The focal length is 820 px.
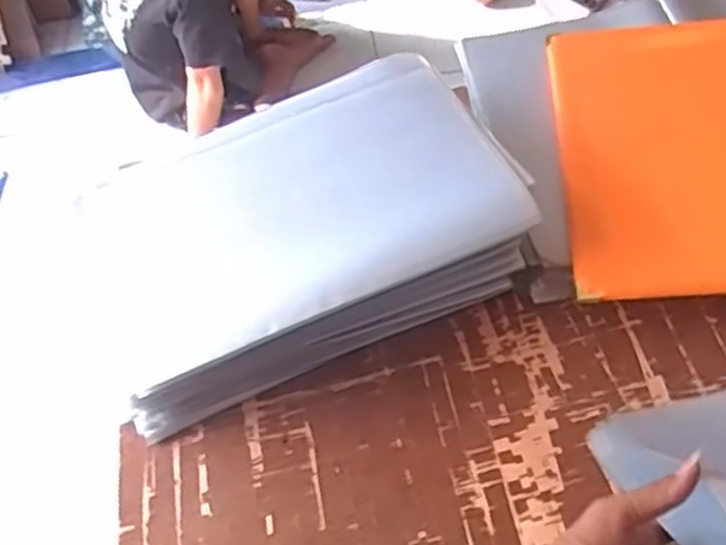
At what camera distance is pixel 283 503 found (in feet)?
2.19

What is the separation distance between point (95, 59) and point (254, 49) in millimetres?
502

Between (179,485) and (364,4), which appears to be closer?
(179,485)

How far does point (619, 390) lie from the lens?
676mm

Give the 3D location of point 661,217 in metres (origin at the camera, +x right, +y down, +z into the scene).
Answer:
(0.271, -0.050, 0.719)

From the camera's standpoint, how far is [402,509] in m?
0.65

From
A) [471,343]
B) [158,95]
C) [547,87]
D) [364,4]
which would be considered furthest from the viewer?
[364,4]

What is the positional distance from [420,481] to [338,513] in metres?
0.07

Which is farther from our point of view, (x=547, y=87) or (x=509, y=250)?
(x=547, y=87)

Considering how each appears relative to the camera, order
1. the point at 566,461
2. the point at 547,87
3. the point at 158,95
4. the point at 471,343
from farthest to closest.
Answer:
the point at 158,95
the point at 547,87
the point at 471,343
the point at 566,461

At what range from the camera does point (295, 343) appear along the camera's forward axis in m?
0.67

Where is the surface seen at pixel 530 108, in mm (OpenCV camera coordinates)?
(173, -169, 829)

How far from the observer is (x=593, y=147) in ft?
2.57

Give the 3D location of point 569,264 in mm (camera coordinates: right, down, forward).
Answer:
(185, -7, 719)

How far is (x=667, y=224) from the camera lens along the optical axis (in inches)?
28.01

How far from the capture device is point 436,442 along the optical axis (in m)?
0.67

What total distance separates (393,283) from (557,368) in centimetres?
16.9

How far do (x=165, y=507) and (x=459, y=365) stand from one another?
0.869ft

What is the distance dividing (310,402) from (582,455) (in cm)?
23.2

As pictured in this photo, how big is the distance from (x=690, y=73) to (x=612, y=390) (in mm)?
344

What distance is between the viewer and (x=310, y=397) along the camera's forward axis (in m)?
0.72

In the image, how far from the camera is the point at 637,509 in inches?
19.23
